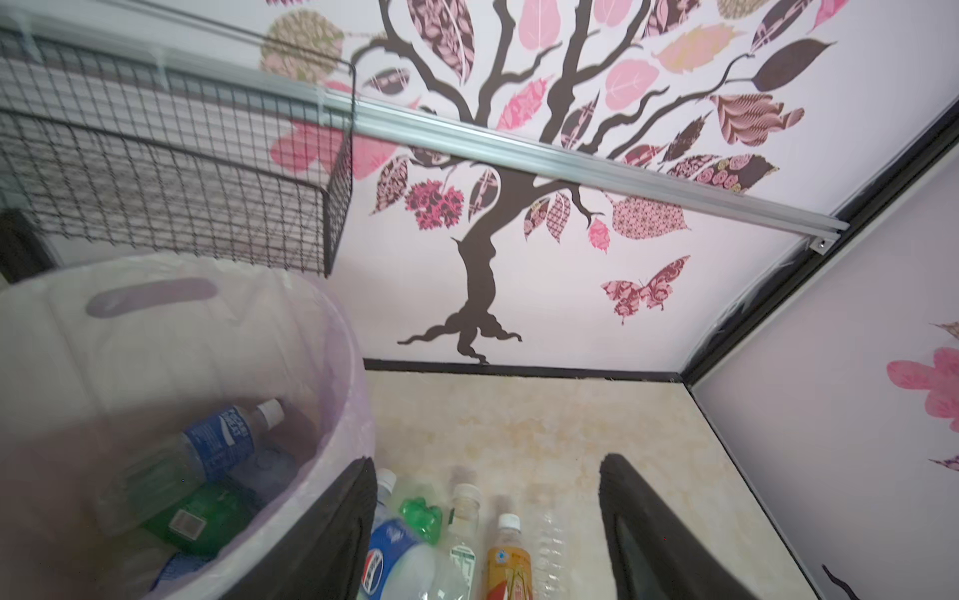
Input: If only the gripper can be moved, which way, left or right, should it go in the camera image to line up with the dark green bottle at (208,519)?
Output: left
Input: Is a rightward sweep from the image centre the one that risks meeting the bin at (155,338)?
Output: no
Input: Suppose a hand presses on the camera-view left side of the dark green bottle at (208,519) and shoves it sideways; will the dark green bottle at (208,519) go away from the gripper or toward the gripper?
Output: toward the gripper
